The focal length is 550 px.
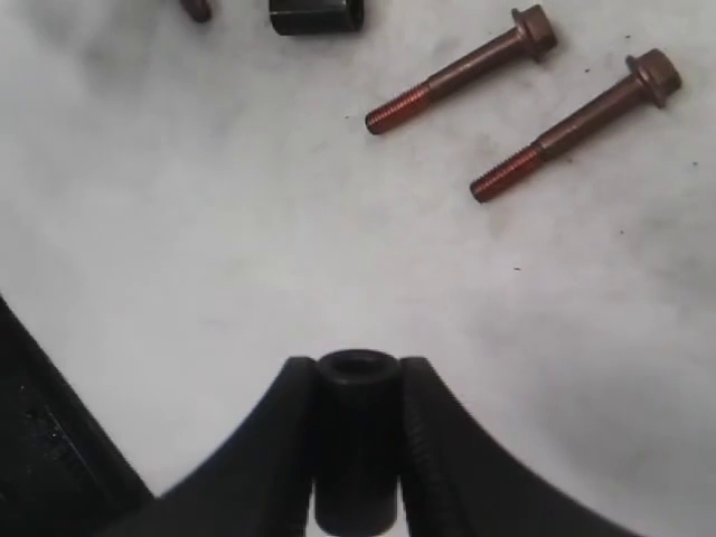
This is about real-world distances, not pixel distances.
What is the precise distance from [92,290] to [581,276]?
0.778 ft

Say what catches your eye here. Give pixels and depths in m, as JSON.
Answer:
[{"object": "upright black sleeve", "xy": [356, 449], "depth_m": 0.102}]

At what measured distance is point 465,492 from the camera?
2.72 inches

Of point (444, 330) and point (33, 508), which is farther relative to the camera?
point (33, 508)

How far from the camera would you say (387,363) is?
10.8 cm

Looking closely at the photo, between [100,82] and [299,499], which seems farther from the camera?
[100,82]

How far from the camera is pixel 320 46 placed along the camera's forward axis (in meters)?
0.229

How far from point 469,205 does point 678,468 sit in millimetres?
120

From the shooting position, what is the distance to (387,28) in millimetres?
219

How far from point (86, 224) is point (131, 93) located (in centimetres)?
7.2

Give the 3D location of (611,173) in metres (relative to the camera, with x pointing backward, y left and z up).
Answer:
(-0.196, -0.090, 0.025)

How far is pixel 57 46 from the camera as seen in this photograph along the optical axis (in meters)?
0.277

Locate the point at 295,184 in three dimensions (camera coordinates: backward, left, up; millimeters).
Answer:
(-240, 27, 26)

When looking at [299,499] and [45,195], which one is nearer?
[299,499]

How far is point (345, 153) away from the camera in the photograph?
9.09 inches

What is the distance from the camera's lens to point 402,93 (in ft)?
0.719

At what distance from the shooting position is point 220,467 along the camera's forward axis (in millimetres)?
75

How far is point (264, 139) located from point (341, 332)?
0.302 ft
